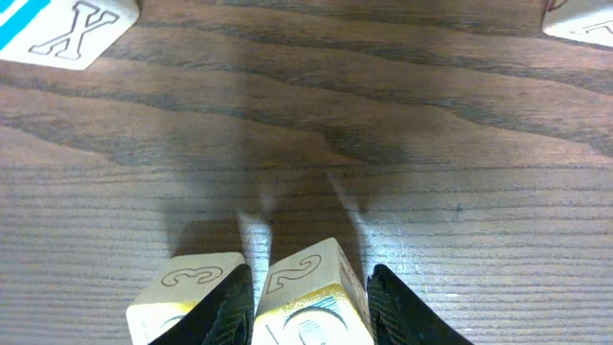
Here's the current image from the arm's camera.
1. How far is the yellow-topped cube at <306, 276> from the end of the gripper fingers?
0.2 cm.
